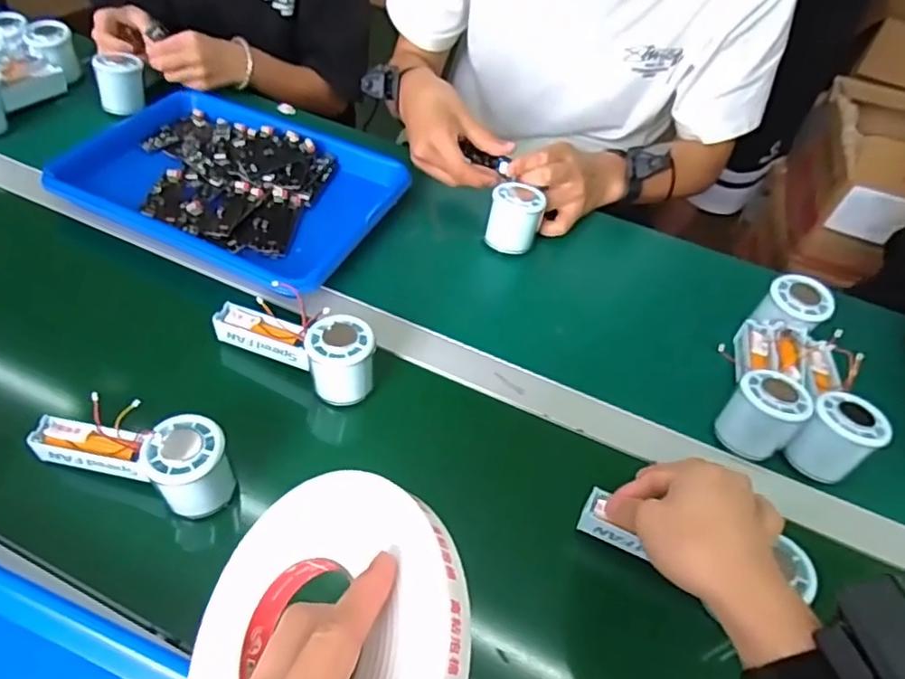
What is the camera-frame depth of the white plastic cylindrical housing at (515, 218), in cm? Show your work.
Edge pixels: (520, 182), (507, 254)
Actual size across the line of sight: about 8.0 cm
Size in the image = sqrt((520 - 507)^2 + (254 - 182)^2) = 73 px
Focal length: about 630 px
Distance = focal length * actual size / size in the image = 630 * 8.0 / 73 = 69.0 cm
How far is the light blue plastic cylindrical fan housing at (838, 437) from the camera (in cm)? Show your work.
Edge pixels: (865, 400), (813, 480)
Actual size across the line of sight: about 8.0 cm
Size in the image = sqrt((865 - 813)^2 + (480 - 400)^2) = 95 px
Distance = focal length * actual size / size in the image = 630 * 8.0 / 95 = 53.1 cm
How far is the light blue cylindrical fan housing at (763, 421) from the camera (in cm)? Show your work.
Edge pixels: (789, 377), (739, 456)
Actual size across the line of sight: about 8.0 cm
Size in the image = sqrt((789 - 739)^2 + (456 - 377)^2) = 93 px
Distance = focal length * actual size / size in the image = 630 * 8.0 / 93 = 54.2 cm
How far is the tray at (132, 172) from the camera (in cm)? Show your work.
Edge pixels: (42, 179), (410, 183)
Actual size across the line of sight: about 41.4 cm
Size in the image = sqrt((410 - 42)^2 + (183 - 179)^2) = 368 px
Distance = focal length * actual size / size in the image = 630 * 41.4 / 368 = 70.9 cm
